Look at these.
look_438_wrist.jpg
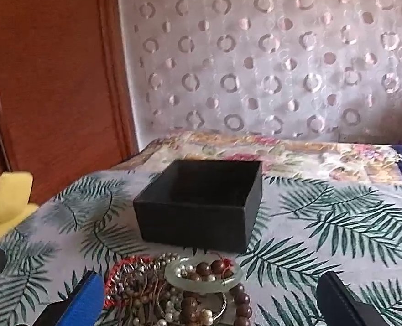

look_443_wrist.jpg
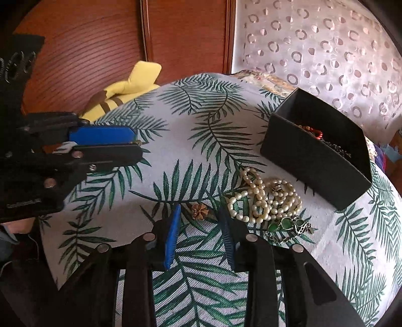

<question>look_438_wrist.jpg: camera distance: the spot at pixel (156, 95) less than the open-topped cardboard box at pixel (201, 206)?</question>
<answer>no</answer>
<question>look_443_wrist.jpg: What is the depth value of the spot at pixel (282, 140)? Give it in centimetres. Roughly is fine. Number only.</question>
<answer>13</answer>
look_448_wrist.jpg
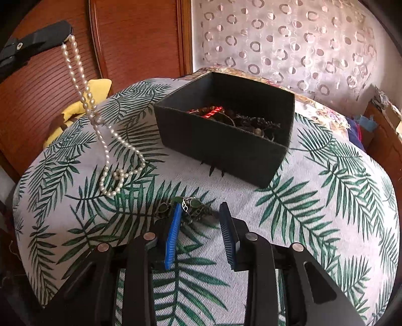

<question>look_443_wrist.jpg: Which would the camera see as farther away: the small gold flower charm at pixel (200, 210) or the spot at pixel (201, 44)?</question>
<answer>spot at pixel (201, 44)</answer>
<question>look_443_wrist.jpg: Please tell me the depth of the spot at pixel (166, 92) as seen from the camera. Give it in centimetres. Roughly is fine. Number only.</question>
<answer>28</answer>
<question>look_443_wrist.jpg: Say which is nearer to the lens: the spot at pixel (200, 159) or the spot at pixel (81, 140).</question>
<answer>spot at pixel (81, 140)</answer>
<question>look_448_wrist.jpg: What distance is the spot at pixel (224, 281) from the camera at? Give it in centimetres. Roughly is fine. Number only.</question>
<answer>9</answer>
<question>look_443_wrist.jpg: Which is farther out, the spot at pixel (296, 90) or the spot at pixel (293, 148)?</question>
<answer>spot at pixel (296, 90)</answer>
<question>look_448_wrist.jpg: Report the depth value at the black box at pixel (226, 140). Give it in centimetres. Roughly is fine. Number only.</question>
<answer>12</answer>
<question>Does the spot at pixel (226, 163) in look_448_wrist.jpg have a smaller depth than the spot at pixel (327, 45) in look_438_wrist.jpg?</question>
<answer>yes</answer>
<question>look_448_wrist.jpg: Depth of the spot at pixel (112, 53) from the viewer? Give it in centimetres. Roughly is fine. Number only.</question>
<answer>57</answer>
